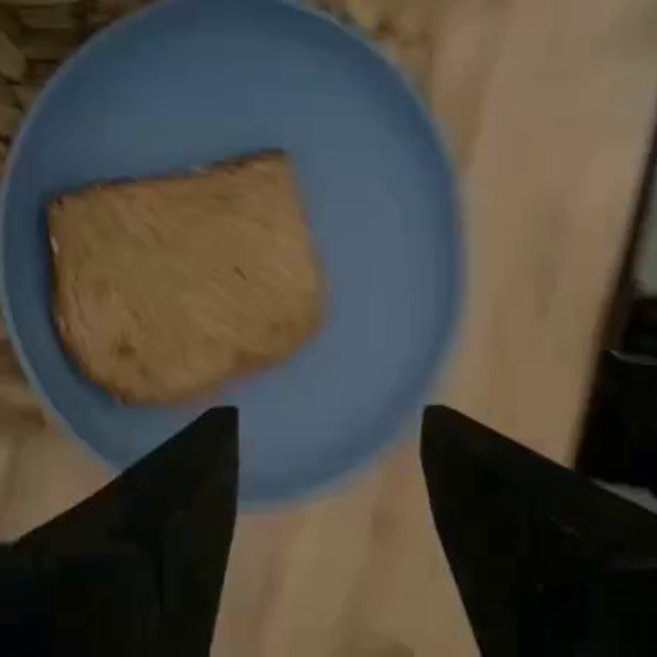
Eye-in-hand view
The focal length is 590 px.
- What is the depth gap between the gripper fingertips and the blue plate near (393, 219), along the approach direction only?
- About 17.9 centimetres.
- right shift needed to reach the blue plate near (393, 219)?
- Yes.
